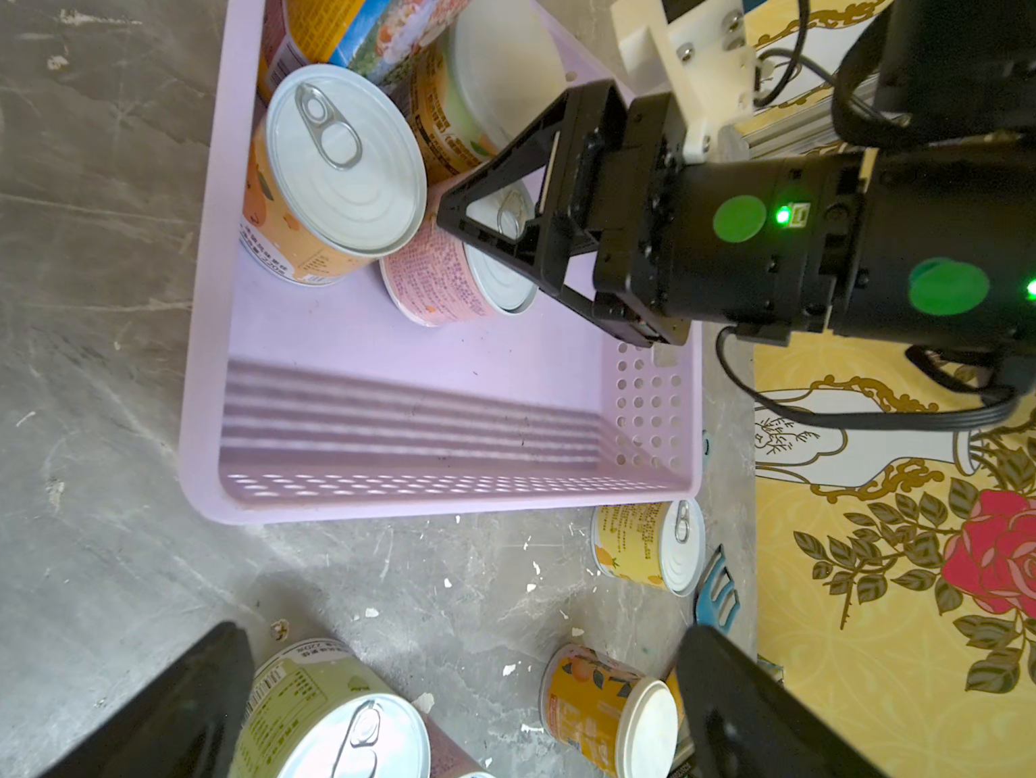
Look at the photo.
The real width of the peach-labelled can @ (609, 711) is roughly 0.065 m.
The depth at the peach-labelled can @ (609, 711) is 0.303 m.
From the viewpoint of this photo, the green can @ (334, 747) is 0.182 m away.
